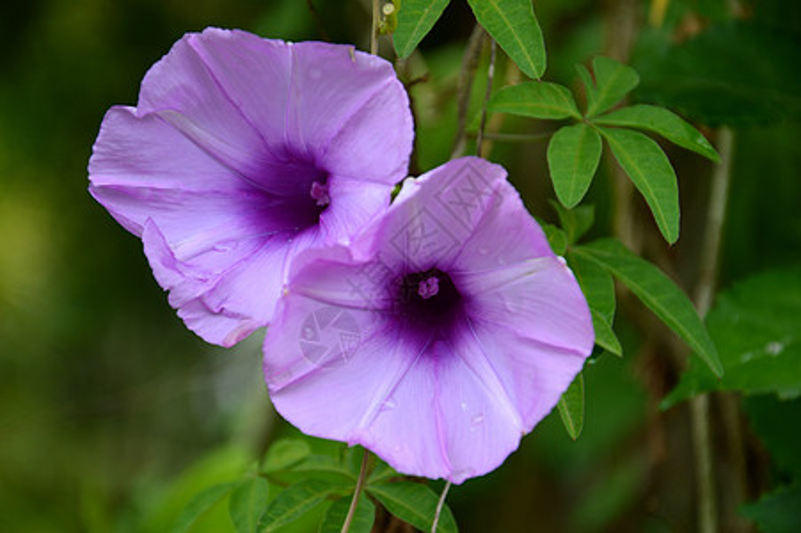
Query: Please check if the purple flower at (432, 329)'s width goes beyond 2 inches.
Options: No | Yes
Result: Yes
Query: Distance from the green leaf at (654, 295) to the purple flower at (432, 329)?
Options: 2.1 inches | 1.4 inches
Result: 2.1 inches
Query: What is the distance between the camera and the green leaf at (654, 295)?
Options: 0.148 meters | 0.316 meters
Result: 0.316 meters
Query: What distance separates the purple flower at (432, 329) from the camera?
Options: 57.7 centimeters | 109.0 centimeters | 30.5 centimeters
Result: 30.5 centimeters
